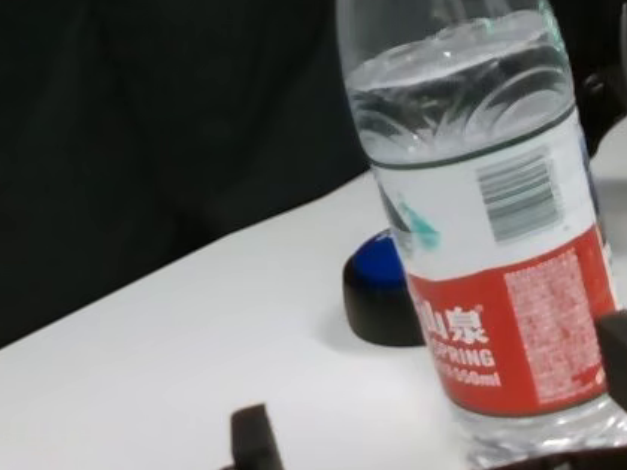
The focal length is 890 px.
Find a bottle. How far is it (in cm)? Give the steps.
Position in the image: (456, 69)
Opposite edges: (374, 167), (579, 127)
Size in the image = sqrt((579 - 374)**2 + (167 - 127)**2) = 209 px
Actual size ~ 6.0 cm
Depth = focal length * actual size / size in the image = 890 * 6.0 / 209 = 25.6 cm
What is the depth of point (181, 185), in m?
0.656
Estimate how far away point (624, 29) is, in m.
0.392
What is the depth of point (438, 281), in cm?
28.2
